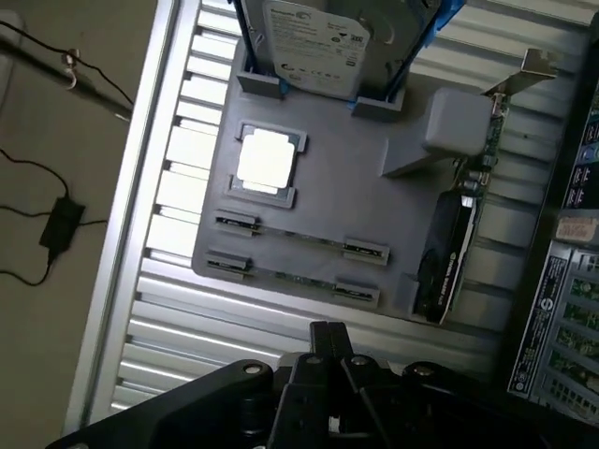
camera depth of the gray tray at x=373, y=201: 312 mm
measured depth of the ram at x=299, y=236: 312 mm
